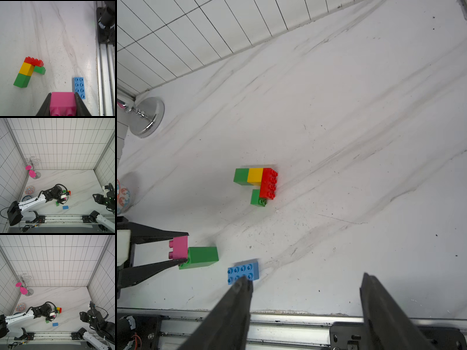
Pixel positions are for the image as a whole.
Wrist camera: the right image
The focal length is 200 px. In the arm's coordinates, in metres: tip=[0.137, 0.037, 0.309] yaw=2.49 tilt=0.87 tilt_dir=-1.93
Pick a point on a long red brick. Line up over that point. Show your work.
Long red brick: pixel (268, 183)
Going straight down, the gripper lands at: (360, 263)
Error right in the image ≈ -0.183 m
Error up in the image ≈ 0.153 m
Image right, in the arm's axes = (cos(yaw), sin(yaw)) = (cos(2.49), sin(2.49)) = (-0.795, 0.606)
Image up, in the arm's axes = (-sin(yaw), cos(yaw)) = (-0.606, -0.795)
Move = error right × image right + error up × image up = -0.183 × (-0.795, 0.606) + 0.153 × (-0.606, -0.795) = (0.053, -0.233) m
New position = tip + move = (0.137, 0.037) + (0.053, -0.233) = (0.190, -0.196) m
Length of the move = √(0.053² + (-0.233)²) = 0.239 m
Already lined up (within 0.02 m)? 0.239 ≥ 0.02, so no
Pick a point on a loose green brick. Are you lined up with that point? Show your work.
Loose green brick: pixel (201, 257)
Going straight down, the gripper lands at: (360, 263)
Error right in the image ≈ -0.324 m
Error up in the image ≈ 0.007 m
Image right, in the arm's axes = (cos(yaw), sin(yaw)) = (cos(2.49), sin(2.49)) = (-0.795, 0.606)
Image up, in the arm's axes = (-sin(yaw), cos(yaw)) = (-0.606, -0.795)
Move = error right × image right + error up × image up = -0.324 × (-0.795, 0.606) + 0.007 × (-0.606, -0.795) = (0.253, -0.202) m
New position = tip + move = (0.137, 0.037) + (0.253, -0.202) = (0.390, -0.165) m
Length of the move = √(0.253² + (-0.202)²) = 0.324 m
Lined up (within 0.02 m)? 0.324 ≥ 0.02, so no
